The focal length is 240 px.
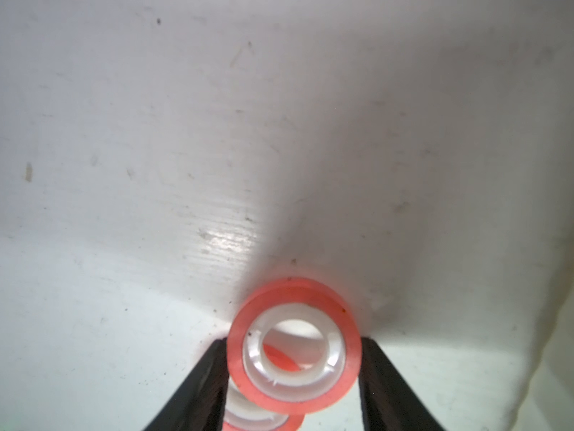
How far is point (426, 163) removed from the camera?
7.3 centimetres

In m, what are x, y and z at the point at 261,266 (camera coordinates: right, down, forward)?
(-0.010, 0.019, 0.094)

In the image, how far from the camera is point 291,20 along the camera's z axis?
0.064 m

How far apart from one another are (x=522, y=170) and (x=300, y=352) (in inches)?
3.93

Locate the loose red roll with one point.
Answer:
(262, 420)

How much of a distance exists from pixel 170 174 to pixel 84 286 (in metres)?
0.069

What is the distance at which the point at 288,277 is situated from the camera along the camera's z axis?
9.4cm

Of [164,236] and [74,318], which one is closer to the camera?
[164,236]

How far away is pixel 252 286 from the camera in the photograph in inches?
3.85

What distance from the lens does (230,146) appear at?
0.078 m

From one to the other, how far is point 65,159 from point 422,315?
0.141 metres

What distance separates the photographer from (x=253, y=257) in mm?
93

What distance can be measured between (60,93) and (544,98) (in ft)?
0.464

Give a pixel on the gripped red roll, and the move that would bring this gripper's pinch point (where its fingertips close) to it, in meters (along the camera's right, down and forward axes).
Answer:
(293, 298), offset (0.001, -0.022, -0.007)

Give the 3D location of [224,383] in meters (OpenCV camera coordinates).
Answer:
(-0.023, 0.058, 0.090)

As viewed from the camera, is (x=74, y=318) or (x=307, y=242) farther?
(x=74, y=318)

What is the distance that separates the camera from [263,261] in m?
0.093

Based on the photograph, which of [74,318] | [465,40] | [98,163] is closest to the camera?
[465,40]

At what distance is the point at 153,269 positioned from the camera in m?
0.100
